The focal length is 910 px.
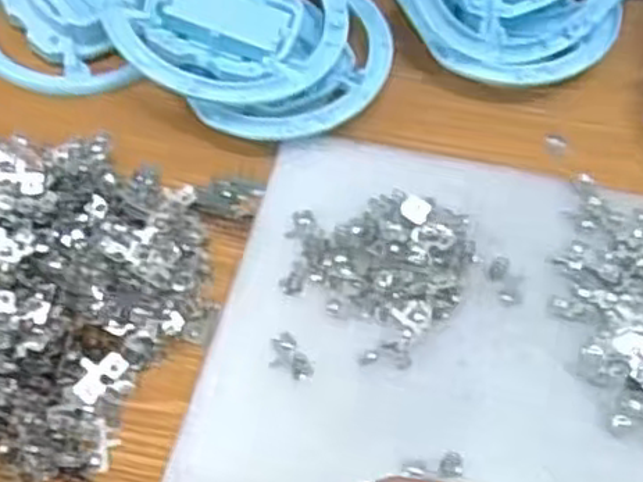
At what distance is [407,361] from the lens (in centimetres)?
34.1

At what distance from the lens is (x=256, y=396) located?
1.087 ft

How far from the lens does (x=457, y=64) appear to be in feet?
1.41

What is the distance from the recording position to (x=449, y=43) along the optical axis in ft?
1.38

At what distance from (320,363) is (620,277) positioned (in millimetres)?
128

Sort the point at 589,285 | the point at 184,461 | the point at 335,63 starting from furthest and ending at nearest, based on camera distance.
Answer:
1. the point at 335,63
2. the point at 589,285
3. the point at 184,461

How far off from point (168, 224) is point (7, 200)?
0.07 m

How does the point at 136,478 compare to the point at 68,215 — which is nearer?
the point at 136,478

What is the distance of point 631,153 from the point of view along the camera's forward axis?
43.1cm

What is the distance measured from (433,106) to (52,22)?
7.24 inches

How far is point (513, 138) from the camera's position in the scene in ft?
1.44

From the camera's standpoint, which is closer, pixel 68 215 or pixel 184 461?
pixel 184 461

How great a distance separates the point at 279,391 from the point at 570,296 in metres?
0.12

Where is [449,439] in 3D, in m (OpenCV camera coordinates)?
(0.047, 0.073, 0.326)

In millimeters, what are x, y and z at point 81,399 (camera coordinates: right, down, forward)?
(-90, 59, 333)

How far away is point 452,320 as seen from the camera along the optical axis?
354 mm

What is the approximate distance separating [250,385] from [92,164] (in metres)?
0.13

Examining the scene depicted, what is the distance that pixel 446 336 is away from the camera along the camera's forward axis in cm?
34.9

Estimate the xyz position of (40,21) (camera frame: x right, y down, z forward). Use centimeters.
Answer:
(-13.2, -10.2, 44.0)

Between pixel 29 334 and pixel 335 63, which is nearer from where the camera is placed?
pixel 29 334

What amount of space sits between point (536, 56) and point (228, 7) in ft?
0.47

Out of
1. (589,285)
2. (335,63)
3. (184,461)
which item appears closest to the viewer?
(184,461)

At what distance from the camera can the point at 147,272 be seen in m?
0.36
